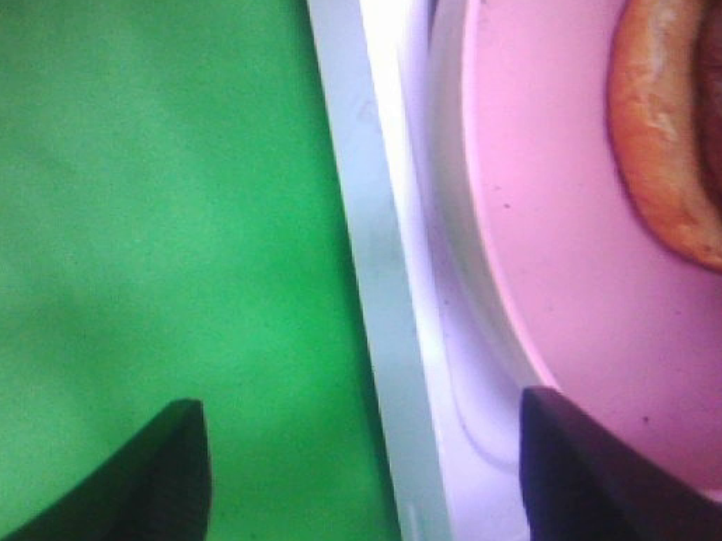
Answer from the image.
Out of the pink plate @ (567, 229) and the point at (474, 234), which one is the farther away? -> the pink plate @ (567, 229)
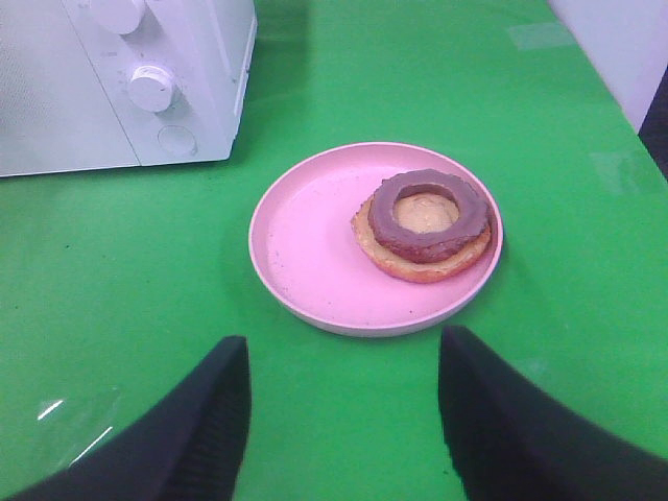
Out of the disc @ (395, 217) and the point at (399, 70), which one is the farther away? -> the point at (399, 70)
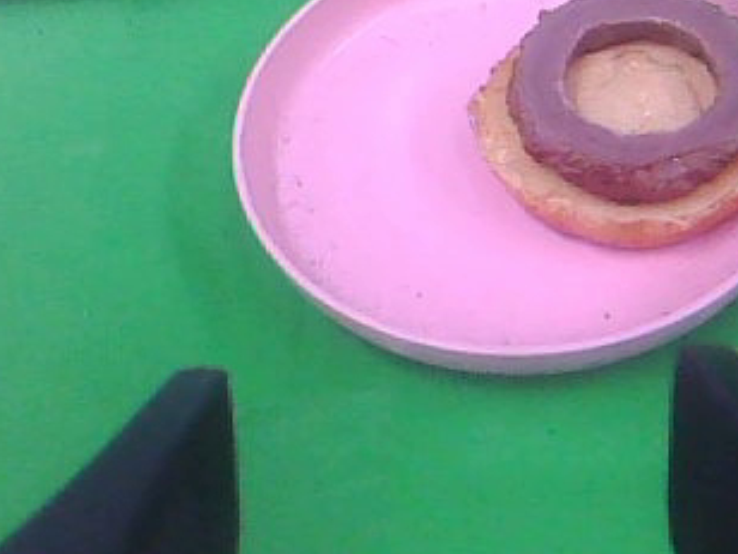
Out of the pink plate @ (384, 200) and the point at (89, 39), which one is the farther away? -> the point at (89, 39)
